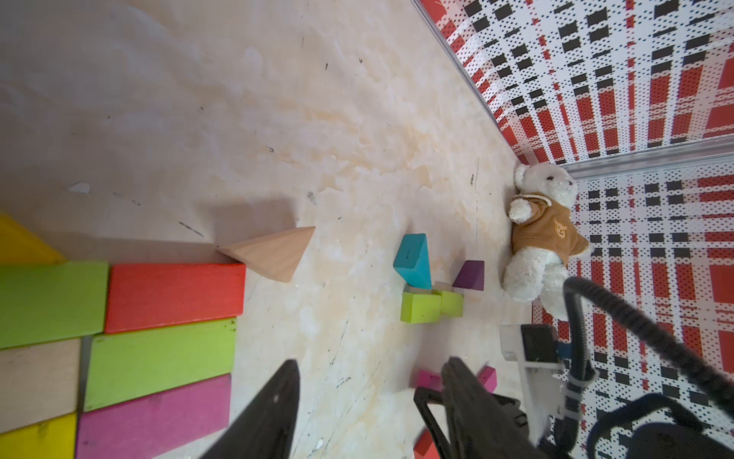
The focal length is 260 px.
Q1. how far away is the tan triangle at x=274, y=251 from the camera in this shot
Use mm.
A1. Approx. 157 mm.

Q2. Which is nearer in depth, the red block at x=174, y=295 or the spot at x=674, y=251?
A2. The red block at x=174, y=295.

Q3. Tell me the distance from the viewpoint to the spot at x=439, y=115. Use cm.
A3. Approx. 36.6 cm.

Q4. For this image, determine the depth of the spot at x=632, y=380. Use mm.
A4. Approx. 539 mm.

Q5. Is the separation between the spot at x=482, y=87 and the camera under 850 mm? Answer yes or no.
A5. Yes.

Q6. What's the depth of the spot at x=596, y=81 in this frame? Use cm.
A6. Approx. 46.4 cm.

